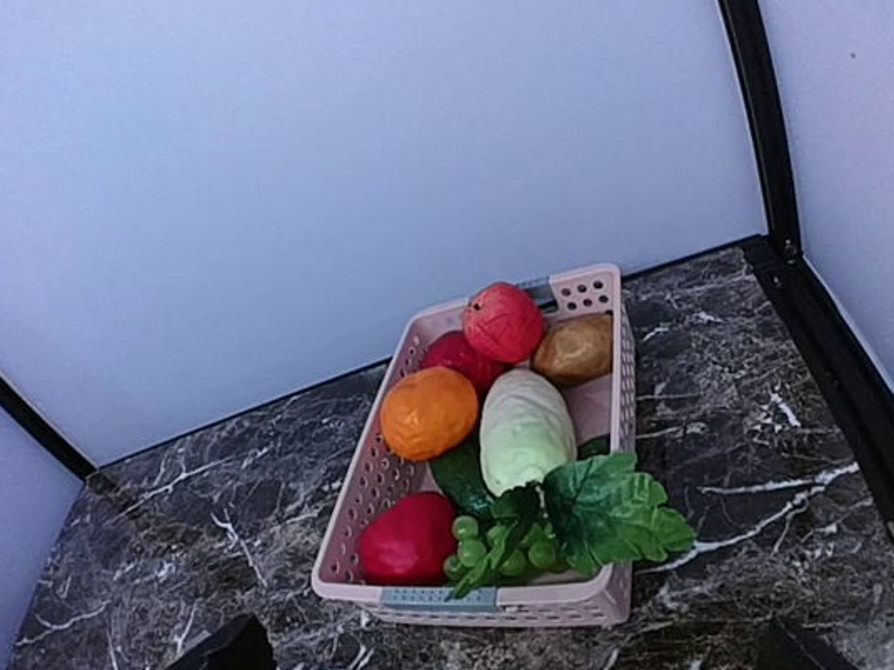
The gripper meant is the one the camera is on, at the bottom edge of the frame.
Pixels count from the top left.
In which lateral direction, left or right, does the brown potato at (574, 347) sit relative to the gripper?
Pretty sure it's right.
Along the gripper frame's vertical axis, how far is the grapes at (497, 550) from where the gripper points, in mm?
The up/down offset of the grapes at (497, 550) from the tool axis, in the tool frame, is 124 millimeters down.
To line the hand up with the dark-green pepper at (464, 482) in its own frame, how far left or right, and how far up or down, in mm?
It's 36 millimeters left and 160 millimeters down in the gripper's frame.
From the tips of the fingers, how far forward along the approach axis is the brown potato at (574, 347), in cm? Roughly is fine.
That'd be 36 centimeters.
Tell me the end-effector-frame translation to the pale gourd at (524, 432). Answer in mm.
In the end effector's frame, the offset from the fingertips to the pale gourd at (524, 432) is 6 millimeters right, 99 millimeters down and 237 millimeters forward.
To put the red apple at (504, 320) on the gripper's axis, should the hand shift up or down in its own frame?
In the tool frame, pointing straight at the red apple at (504, 320) requires the gripper to move down.
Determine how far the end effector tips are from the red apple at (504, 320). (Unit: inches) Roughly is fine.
The red apple at (504, 320) is 15 inches away.
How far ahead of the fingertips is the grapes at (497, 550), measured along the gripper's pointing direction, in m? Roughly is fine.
0.16 meters more.
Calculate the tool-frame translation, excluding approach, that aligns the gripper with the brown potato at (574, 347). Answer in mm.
To center the brown potato at (574, 347) on the tool axis, the gripper moves 48 millimeters right and 96 millimeters down.
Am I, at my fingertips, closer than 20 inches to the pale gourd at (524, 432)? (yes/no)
Yes.
